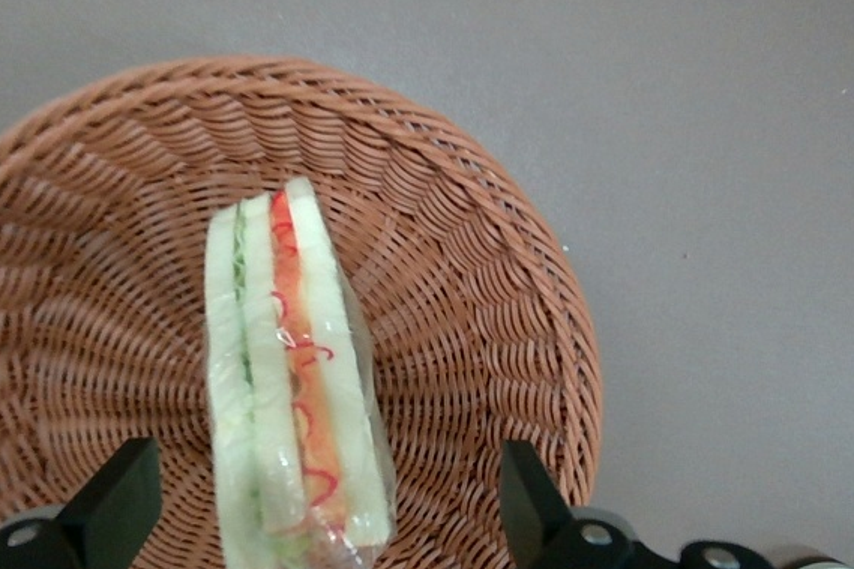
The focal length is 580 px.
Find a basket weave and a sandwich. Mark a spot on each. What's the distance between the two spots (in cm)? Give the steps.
Basket weave: at (60, 301), depth ~ 27.0 cm
Sandwich: at (285, 406), depth ~ 17.5 cm
Offset across the image ~ 12.3 cm
Depth offset = 27.0 - 17.5 = 9.5 cm
Straight-line distance = sqrt(offset across the image**2 + depth offset**2) = sqrt(12.3**2 + 9.5**2) = 15.5 cm
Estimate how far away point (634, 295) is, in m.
0.294
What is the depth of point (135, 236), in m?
0.268
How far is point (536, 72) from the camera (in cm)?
28.0
